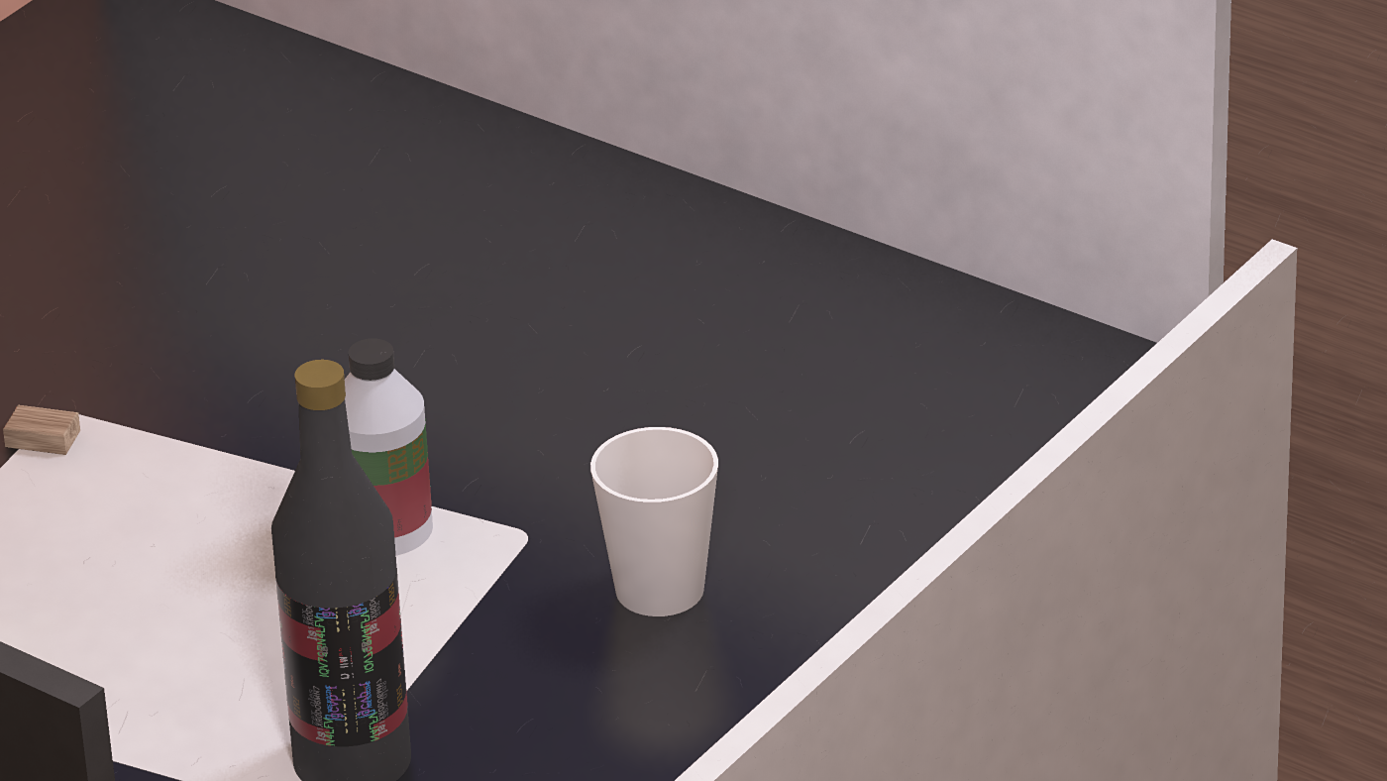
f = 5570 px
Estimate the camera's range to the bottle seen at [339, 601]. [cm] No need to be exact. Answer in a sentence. In this image, the depth of the bottle seen at [339, 601] is roughly 345 centimeters.
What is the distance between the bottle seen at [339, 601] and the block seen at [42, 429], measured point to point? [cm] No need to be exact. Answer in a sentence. distance from the bottle seen at [339, 601] to the block seen at [42, 429] is roughly 47 centimeters
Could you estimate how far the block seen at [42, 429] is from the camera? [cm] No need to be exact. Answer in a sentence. The image puts the block seen at [42, 429] at a depth of 385 centimeters.
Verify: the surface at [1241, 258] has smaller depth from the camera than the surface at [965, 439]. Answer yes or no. no
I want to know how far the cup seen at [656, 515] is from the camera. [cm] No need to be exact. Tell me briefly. The depth of the cup seen at [656, 515] is 362 centimeters.
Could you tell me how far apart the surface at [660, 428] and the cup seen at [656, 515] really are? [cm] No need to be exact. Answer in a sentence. The cup seen at [656, 515] lies at a distance from the surface at [660, 428] of about 8 centimeters.
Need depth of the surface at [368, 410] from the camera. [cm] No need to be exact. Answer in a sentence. Measured from the camera, the surface at [368, 410] is 369 centimeters away.
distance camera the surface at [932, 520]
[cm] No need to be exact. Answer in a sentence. The surface at [932, 520] has a depth from the camera of 376 centimeters.
